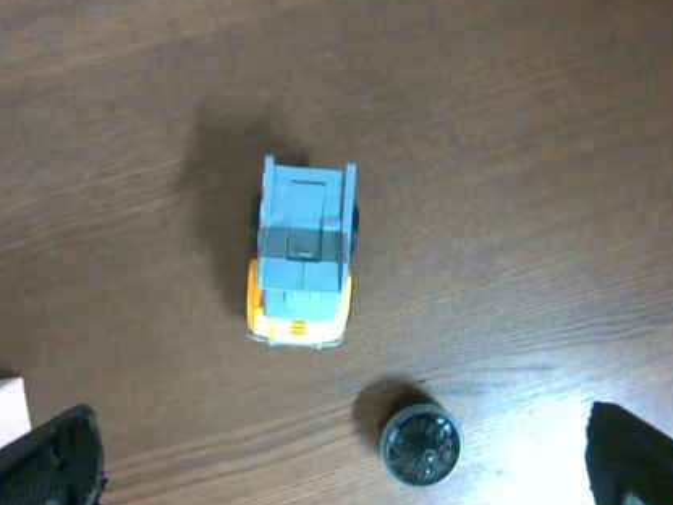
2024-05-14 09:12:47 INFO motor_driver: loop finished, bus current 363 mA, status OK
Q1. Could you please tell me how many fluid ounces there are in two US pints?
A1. 32 US fluid ounces

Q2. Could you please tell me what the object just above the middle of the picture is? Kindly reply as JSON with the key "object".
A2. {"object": "toy truck"}

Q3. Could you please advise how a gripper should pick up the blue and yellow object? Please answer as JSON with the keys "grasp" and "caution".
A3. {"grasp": "close gently on its two long sides", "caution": "it has wheels and may roll if pushed"}

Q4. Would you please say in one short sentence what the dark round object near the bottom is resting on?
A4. The dark round object is resting on a brown wood-grain surface.

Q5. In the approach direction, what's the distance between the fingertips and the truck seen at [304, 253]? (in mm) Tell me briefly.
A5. I'd say 164 mm.

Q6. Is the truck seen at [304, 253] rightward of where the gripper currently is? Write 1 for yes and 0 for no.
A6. 0

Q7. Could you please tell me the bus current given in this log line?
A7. 363 mA

